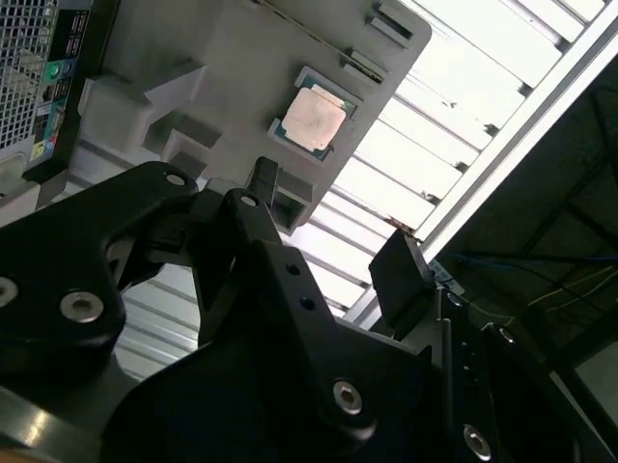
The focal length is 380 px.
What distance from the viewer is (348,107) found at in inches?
12.17

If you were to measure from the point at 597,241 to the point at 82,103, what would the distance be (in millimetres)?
1535

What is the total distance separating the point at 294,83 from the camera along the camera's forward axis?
1.018ft

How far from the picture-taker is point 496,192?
1.210m

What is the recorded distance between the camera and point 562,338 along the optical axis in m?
1.538

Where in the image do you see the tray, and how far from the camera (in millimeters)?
(223, 68), 306 millimeters

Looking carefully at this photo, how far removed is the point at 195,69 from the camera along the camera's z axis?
28.8 centimetres

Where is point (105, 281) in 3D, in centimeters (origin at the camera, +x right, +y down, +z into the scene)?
(-3.5, 0.9, 6.5)

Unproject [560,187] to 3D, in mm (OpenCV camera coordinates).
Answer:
(798, -133, 1194)

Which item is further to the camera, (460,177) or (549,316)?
(549,316)

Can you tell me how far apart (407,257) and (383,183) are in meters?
0.233

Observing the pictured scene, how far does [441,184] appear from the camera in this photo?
35.9 cm

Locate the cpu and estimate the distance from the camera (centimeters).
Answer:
(314, 120), 31.0 centimeters

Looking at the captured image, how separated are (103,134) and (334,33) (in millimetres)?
189

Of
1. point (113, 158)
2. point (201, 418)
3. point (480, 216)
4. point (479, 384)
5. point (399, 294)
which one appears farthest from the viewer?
point (480, 216)

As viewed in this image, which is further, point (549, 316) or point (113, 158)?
point (549, 316)

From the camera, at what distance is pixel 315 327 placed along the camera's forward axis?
7.2 cm

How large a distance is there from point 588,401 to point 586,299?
0.444 metres

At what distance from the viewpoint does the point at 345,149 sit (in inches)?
13.23
